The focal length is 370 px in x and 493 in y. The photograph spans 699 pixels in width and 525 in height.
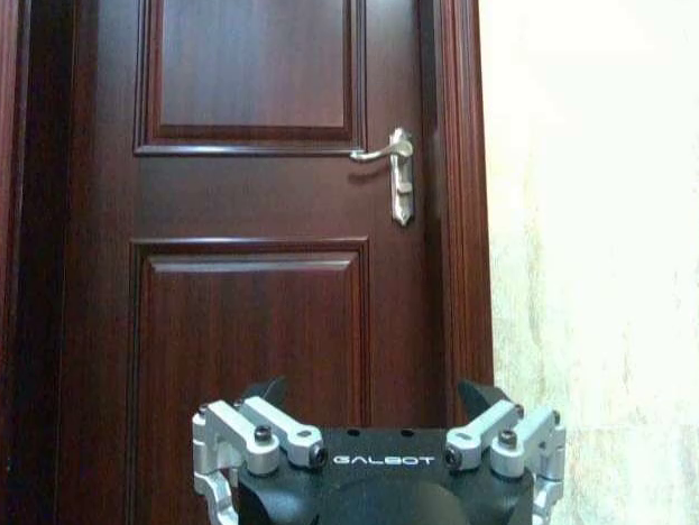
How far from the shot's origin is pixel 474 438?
0.406 feet

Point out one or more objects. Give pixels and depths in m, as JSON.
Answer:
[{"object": "silver lever door handle", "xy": [395, 173], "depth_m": 0.698}]

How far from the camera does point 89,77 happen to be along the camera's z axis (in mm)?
681

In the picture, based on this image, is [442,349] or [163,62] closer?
[442,349]

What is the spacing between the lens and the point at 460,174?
1.960 feet

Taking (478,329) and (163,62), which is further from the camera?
(163,62)

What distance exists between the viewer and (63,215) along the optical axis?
64.2cm

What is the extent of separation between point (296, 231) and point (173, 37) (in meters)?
0.373

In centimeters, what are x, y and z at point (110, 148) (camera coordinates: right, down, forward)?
(-44.1, -15.8, 67.3)

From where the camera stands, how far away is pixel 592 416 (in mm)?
588

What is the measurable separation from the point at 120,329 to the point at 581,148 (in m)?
0.858

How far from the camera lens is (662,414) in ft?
1.956

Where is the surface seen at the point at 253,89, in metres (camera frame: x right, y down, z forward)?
(-0.186, -0.253, 0.706)

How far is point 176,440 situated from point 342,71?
0.606 metres

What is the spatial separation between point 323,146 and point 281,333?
0.281 meters

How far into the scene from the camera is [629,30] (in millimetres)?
662

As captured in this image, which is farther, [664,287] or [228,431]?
[664,287]

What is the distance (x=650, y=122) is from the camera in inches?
25.47
